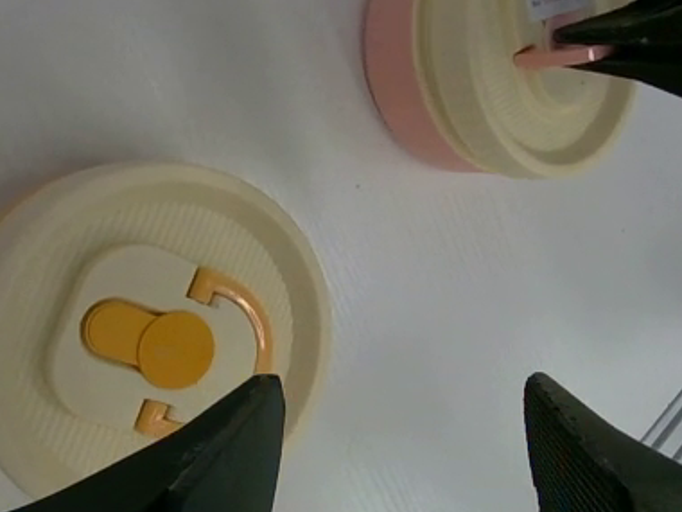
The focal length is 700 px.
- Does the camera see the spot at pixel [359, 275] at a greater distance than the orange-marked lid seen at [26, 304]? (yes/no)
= yes
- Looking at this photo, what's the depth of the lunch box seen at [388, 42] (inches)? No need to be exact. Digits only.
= 12
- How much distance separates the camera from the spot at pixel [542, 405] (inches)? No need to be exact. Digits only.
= 5
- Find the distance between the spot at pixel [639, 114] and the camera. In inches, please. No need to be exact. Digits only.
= 18
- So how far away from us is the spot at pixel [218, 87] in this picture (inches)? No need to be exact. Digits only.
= 11
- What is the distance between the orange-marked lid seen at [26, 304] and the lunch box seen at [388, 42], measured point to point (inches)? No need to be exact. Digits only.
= 7
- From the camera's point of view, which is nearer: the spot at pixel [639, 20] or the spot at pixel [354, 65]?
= spot at pixel [639, 20]
